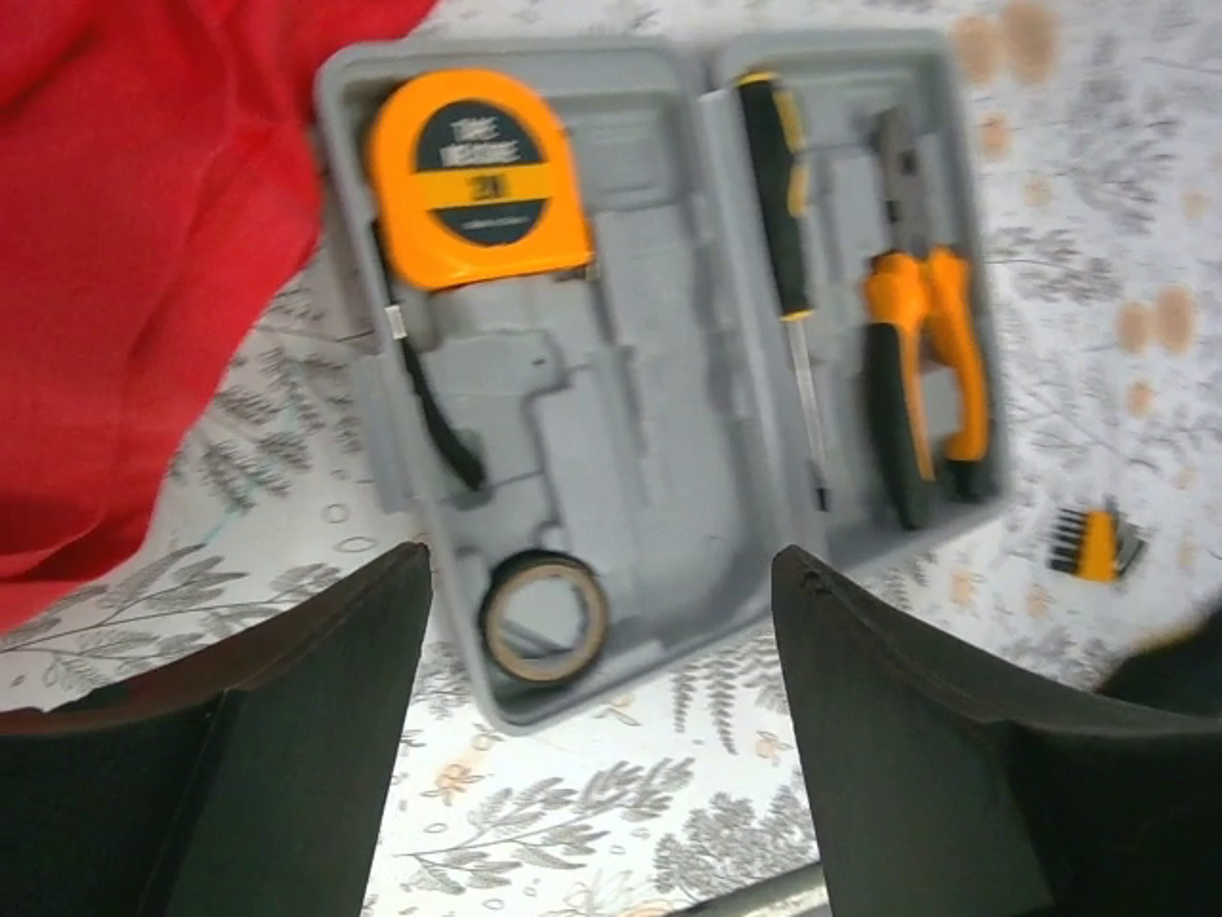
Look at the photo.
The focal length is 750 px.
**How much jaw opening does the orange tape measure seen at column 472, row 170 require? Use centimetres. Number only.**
5.8

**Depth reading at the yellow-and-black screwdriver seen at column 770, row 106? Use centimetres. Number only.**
24.9

